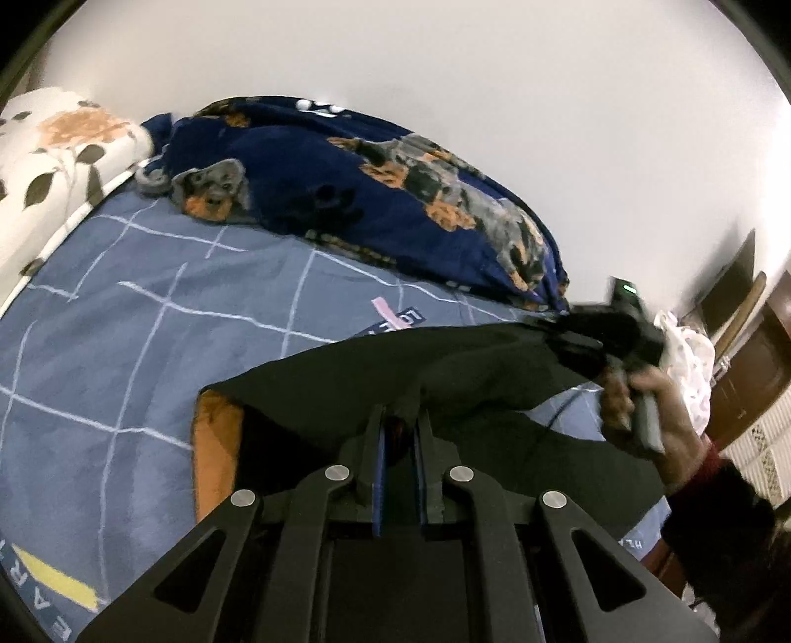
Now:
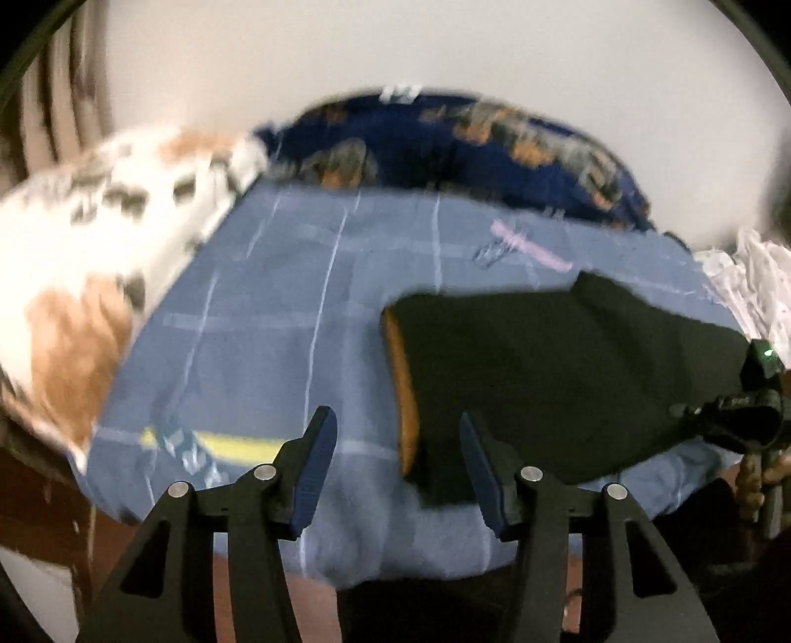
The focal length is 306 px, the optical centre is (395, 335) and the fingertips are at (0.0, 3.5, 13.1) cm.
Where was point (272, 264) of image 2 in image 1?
[83, 329]
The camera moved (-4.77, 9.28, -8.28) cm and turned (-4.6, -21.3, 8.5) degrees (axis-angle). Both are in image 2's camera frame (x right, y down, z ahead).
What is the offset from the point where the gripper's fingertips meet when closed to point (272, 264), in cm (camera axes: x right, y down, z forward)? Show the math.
Same point in image 1: (83, 329)
Lens distortion: too large to triangulate
Depth ≈ 32.2 cm
Right of the camera ≈ -14.0 cm
Down from the camera ≈ -8.0 cm
From the fingertips = (right, down, depth) - fingertips = (-14.0, -8.0, 32.2) - (0.0, 3.5, 13.1) = (-14.0, -11.5, 19.1) cm
If I closed now, would that point be between the fingertips? no
